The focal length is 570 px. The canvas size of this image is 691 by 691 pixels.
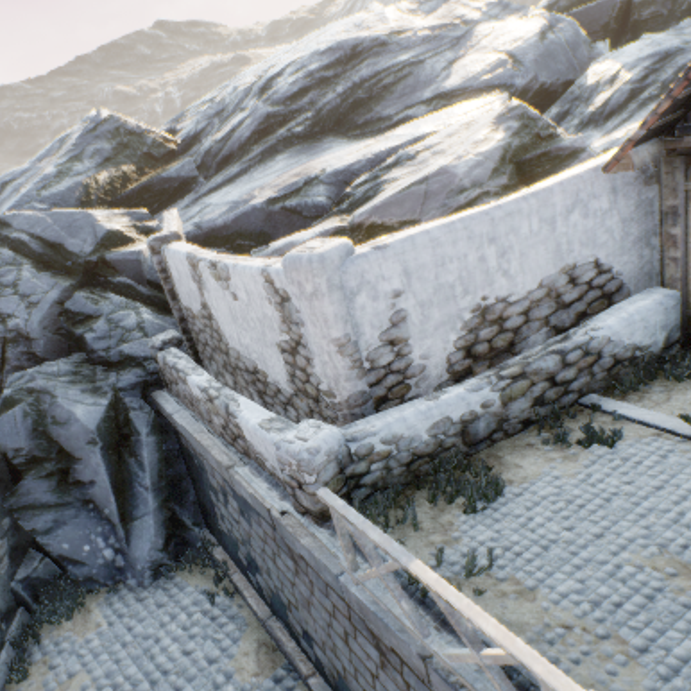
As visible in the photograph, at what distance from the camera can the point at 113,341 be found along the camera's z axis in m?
12.8

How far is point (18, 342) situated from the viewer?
41.0 feet

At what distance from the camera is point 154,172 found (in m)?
20.7

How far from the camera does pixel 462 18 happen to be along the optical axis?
71.1 feet

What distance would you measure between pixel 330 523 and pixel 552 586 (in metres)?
2.55

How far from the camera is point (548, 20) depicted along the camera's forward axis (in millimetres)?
19783

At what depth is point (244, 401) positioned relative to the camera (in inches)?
354

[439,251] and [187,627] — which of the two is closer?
[439,251]

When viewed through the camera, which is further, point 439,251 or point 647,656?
point 439,251

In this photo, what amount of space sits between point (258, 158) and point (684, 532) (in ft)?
55.0

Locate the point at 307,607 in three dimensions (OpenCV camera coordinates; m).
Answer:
(-0.61, 3.88, 8.35)

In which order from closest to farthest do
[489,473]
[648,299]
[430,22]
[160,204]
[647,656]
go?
[647,656] → [489,473] → [648,299] → [160,204] → [430,22]

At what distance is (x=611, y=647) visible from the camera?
5.23 metres

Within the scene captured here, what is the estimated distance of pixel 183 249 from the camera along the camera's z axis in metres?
10.7

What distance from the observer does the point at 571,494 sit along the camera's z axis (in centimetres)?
699

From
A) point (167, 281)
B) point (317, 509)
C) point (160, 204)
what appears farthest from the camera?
point (160, 204)

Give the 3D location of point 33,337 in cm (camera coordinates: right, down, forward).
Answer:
(-729, -20, 1240)

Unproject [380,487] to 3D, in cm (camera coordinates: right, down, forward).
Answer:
(40, 185, 753)

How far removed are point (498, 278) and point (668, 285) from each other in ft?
8.68

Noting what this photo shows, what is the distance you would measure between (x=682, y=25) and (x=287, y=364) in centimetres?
1772

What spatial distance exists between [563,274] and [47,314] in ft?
35.4

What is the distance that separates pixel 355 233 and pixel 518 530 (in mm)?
7033

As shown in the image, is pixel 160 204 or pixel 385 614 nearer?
pixel 385 614
